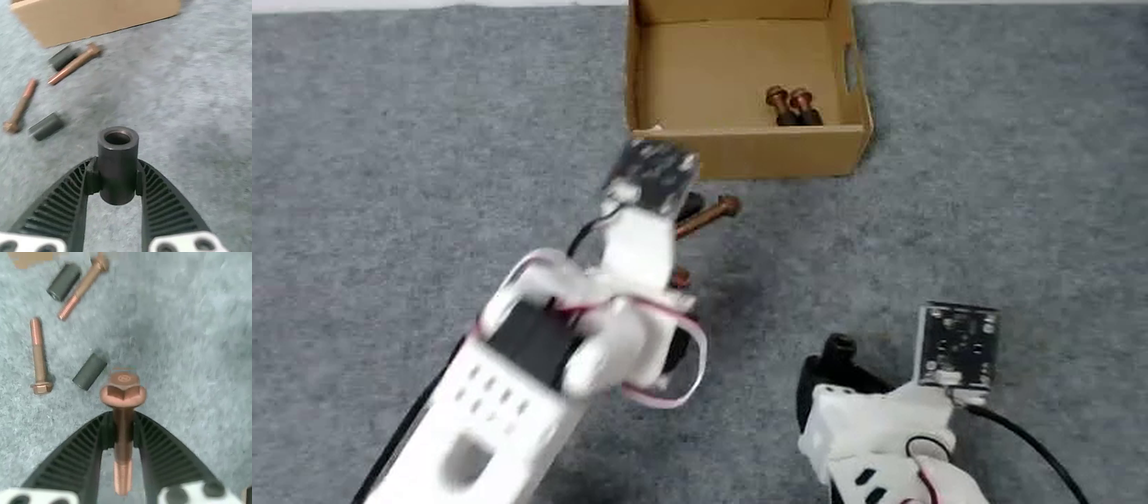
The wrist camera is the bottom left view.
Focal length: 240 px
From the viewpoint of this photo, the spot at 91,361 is 23 cm away.
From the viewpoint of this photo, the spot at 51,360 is 24 cm away.
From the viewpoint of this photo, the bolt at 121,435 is 12 cm away.
